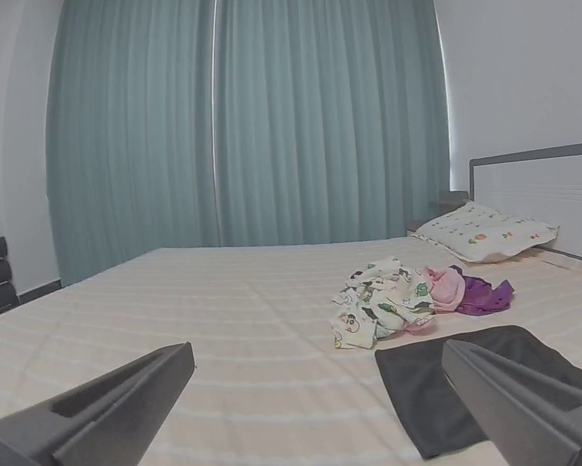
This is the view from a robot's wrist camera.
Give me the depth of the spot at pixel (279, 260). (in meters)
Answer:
about 1.226 meters
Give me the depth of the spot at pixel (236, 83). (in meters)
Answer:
about 1.732 meters
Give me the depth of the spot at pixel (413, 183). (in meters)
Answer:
about 1.815 meters
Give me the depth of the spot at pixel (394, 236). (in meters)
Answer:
about 1.888 meters
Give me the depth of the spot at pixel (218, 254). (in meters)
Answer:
about 1.389 meters
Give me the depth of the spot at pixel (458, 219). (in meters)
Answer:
about 1.282 meters
